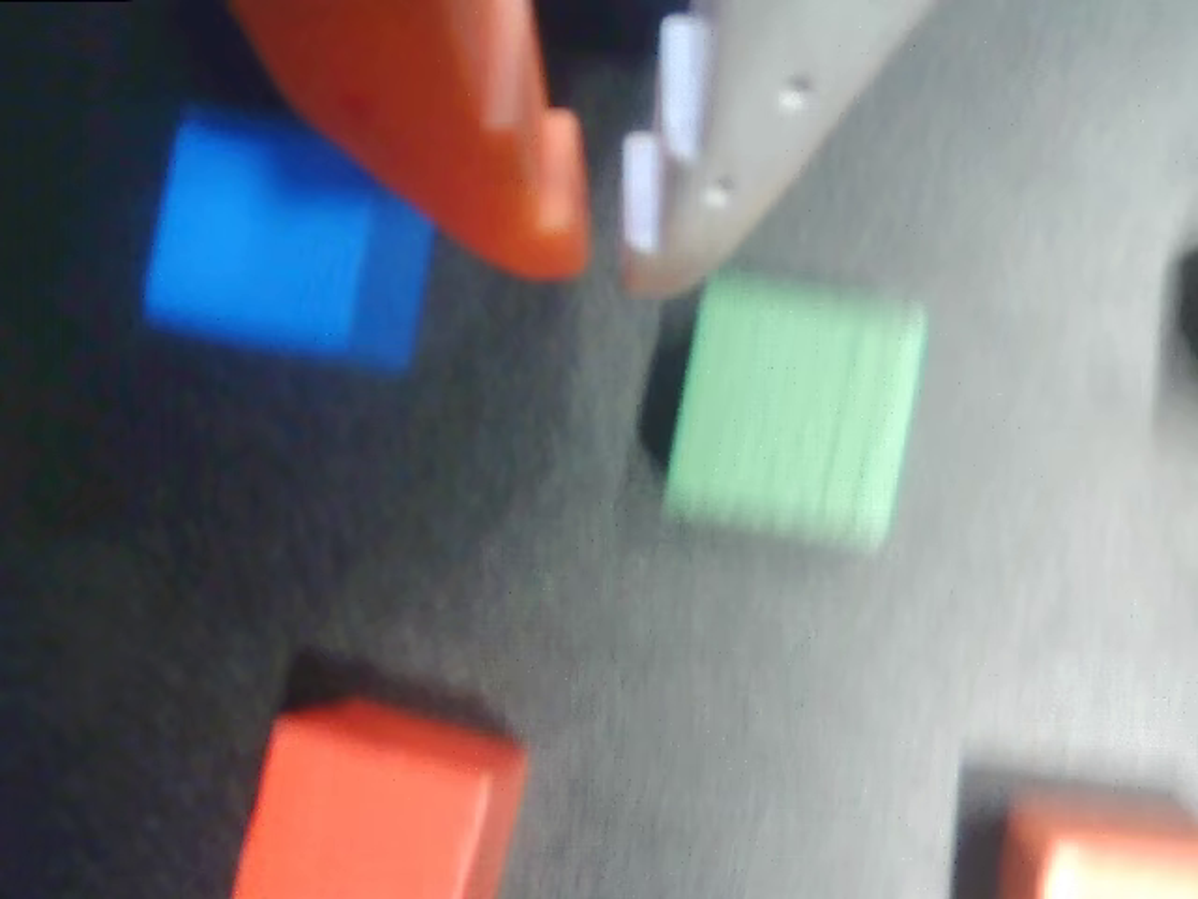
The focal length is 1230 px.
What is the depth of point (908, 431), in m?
0.191
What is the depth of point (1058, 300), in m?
0.189
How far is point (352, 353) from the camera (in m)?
0.178
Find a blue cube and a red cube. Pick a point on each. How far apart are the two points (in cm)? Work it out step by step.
Blue cube: pixel (283, 233), depth ≈ 17.3 cm
Red cube: pixel (377, 811), depth ≈ 16.6 cm
Gap in the image plane ≈ 8.2 cm
Depth gap = 17.3 - 16.6 = 0.7 cm
Total distance = sqrt(gap in the image plane^2 + depth gap^2) = sqrt(8.2^2 + 0.7^2) = 8.2 cm
